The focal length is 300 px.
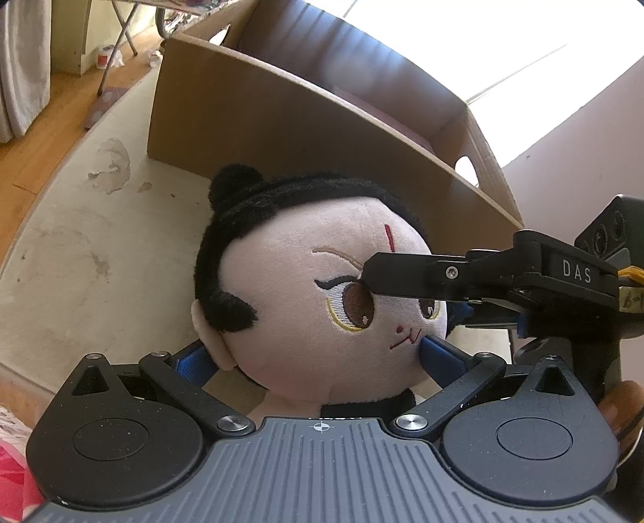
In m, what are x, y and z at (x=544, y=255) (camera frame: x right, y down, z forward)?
(0.080, -0.005, 0.089)

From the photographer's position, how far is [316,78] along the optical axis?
0.407m

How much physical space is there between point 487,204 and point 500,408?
207 mm

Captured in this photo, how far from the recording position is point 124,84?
2.743ft

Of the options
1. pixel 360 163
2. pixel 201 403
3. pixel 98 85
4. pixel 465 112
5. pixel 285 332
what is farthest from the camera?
pixel 98 85

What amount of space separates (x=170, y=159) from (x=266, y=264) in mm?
175

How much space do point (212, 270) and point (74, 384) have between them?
0.242 ft

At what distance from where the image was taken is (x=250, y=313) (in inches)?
4.54

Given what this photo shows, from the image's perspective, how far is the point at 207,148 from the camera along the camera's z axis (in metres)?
0.214

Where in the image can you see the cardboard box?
(306, 129)

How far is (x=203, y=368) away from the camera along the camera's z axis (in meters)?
0.113

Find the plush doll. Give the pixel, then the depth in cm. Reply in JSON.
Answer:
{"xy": [322, 306], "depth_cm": 11.7}

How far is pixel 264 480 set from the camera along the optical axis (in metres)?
0.044

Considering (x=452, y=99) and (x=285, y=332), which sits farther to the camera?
(x=452, y=99)

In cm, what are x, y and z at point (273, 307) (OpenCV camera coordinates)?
(-1.9, 1.5, 11.6)

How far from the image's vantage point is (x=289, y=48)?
373 mm

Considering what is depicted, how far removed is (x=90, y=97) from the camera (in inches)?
29.34

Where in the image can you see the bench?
[73, 250]

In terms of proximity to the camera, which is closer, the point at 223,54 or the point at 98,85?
the point at 223,54

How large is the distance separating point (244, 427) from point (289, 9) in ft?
1.610
